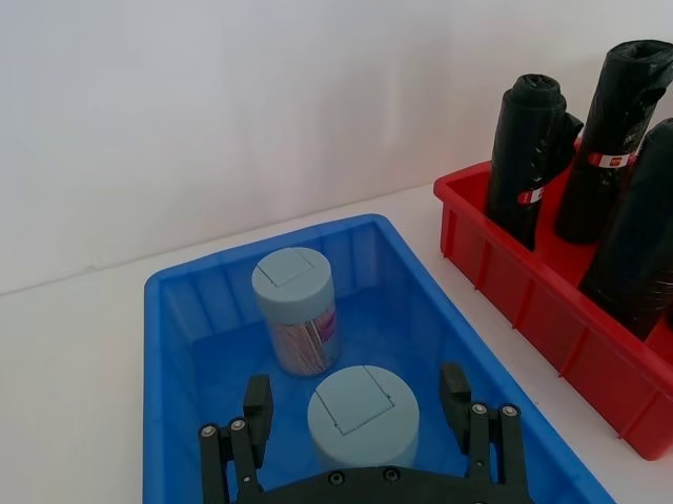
Give me the range from the camera to the blue box near (167, 368). Tell me briefly. Answer: Its depth is about 23.3 cm.
Give me the range from the camera to pixel (136, 185). Tell me briefly. Answer: Its depth is about 35.5 cm.
Give me the range from the camera to pixel (623, 224). Tell me briefly. Answer: Its depth is about 21.6 cm.
